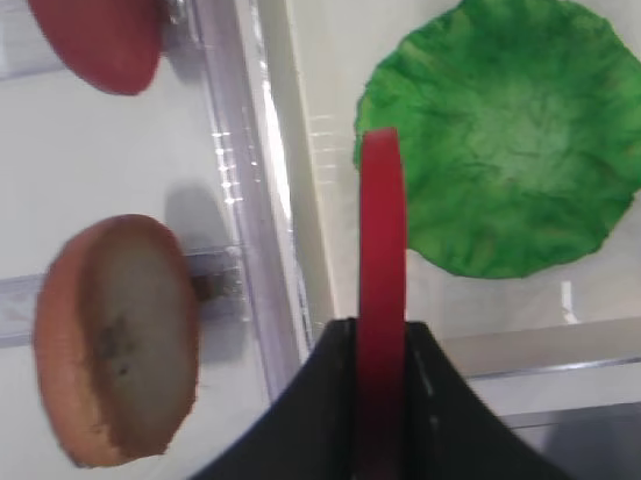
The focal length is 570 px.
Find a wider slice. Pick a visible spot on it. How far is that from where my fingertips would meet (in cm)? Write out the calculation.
Where the fingertips would meet: pixel (378, 344), depth: about 12.1 cm
Wider slice: pixel (118, 310), depth: about 20.3 cm
Ahead = object depth - fingertip depth = 20.3 - 12.1 = 8.2 cm
Right of the fingertips: about -9.2 cm
Down from the fingertips: about 0.7 cm
Straight-line distance = sqrt(ahead^2 + right^2 + down^2) = sqrt(8.2^2 + (-9.2)^2 + 0.7^2) = 12.3 cm
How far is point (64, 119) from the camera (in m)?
0.265
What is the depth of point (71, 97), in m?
0.263
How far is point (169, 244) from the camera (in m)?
0.250
